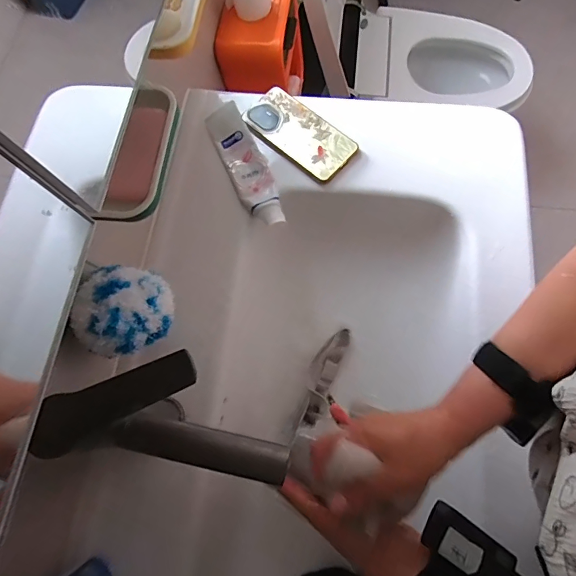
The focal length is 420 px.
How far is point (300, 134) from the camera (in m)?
0.58
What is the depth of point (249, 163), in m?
0.55
